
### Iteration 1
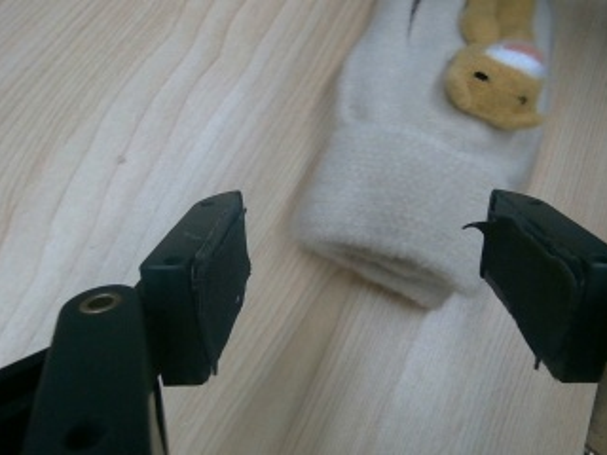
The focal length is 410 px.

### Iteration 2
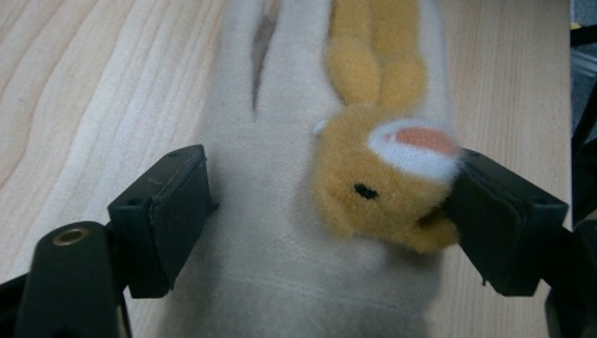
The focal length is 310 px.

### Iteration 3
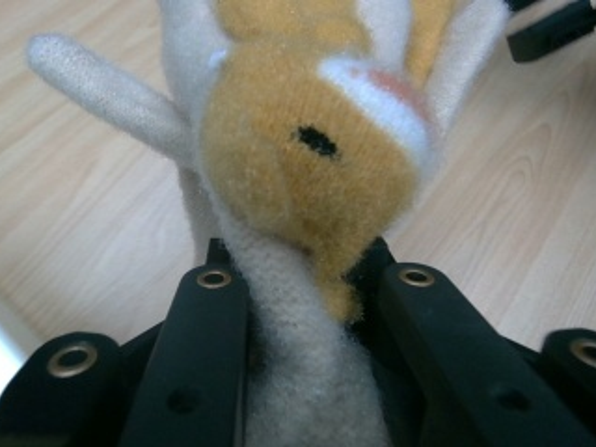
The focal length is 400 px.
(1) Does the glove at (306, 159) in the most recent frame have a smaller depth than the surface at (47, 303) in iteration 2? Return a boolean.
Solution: false

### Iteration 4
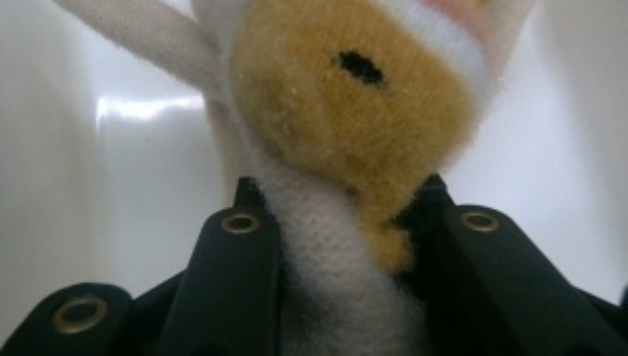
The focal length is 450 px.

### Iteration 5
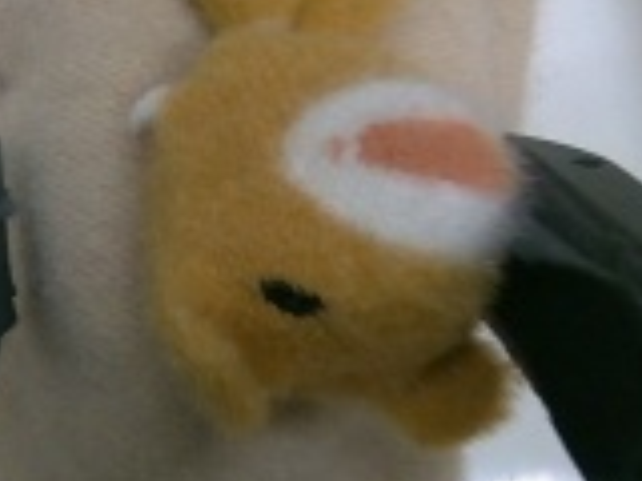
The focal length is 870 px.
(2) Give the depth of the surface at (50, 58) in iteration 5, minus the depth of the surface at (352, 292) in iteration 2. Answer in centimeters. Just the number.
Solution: 2.7
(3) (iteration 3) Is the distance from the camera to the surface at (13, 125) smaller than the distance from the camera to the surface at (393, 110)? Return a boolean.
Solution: false
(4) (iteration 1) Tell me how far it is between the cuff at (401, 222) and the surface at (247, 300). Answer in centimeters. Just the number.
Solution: 7.1
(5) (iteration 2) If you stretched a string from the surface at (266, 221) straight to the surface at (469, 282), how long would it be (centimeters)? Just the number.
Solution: 9.4
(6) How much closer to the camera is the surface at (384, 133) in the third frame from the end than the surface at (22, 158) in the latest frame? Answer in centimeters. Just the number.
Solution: 2.2
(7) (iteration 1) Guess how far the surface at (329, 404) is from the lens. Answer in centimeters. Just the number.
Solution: 16.1
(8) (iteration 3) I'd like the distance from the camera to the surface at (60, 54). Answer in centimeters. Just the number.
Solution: 8.3
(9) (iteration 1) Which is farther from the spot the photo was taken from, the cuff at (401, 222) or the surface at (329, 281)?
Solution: surface at (329, 281)
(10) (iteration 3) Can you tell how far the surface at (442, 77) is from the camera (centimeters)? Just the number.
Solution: 10.3
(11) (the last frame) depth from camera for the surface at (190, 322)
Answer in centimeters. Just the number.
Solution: 8.5
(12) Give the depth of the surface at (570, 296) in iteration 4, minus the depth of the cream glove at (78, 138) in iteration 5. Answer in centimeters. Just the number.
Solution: -3.3
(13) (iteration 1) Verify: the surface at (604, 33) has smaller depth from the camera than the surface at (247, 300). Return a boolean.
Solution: false
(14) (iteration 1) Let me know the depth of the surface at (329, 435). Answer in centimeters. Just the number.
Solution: 15.7
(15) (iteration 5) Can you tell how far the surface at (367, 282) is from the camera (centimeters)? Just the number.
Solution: 8.3
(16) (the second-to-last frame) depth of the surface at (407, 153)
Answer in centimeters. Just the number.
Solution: 7.8
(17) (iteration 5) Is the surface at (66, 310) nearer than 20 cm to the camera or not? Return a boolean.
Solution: true
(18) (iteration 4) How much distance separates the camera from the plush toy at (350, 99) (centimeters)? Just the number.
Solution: 7.4
